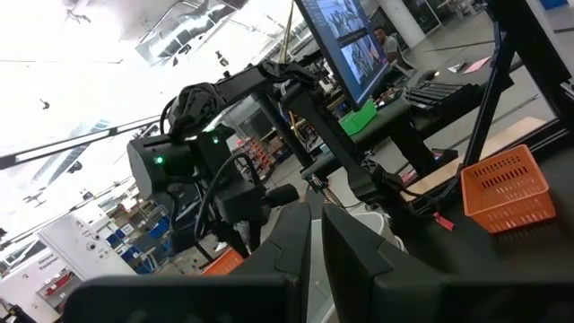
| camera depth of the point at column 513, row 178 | 52.9 cm |
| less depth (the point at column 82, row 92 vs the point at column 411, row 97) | the point at column 411, row 97 |
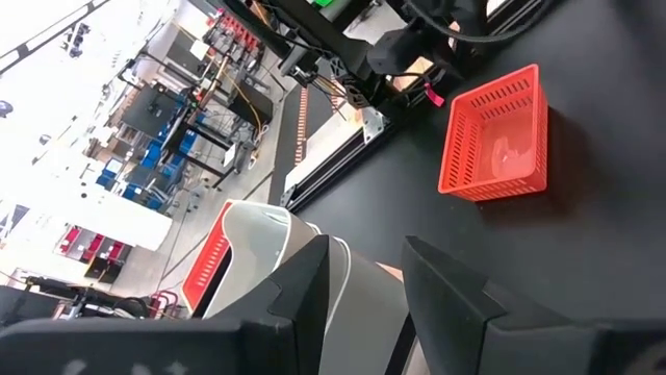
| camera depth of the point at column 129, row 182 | 482.2 cm |
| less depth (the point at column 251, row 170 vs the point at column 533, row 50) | the point at column 533, row 50 |
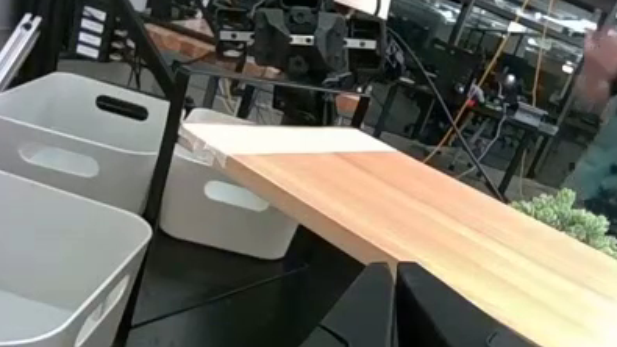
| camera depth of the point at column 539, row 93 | 412.9 cm |
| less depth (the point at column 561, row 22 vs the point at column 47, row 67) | the point at column 47, row 67 |
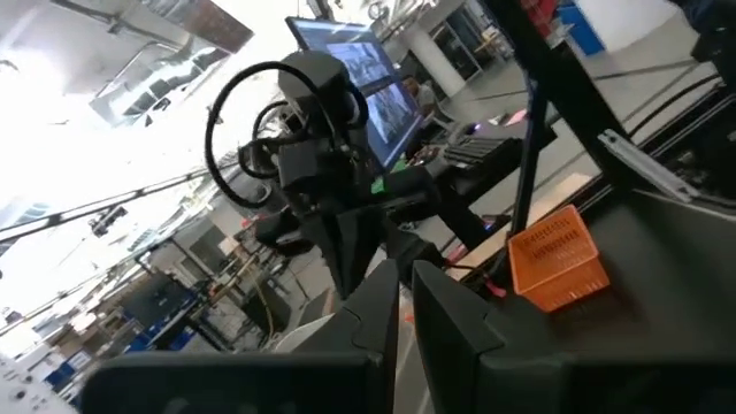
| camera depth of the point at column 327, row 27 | 97.8 cm |
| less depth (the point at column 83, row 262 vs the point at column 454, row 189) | the point at column 454, row 189 |
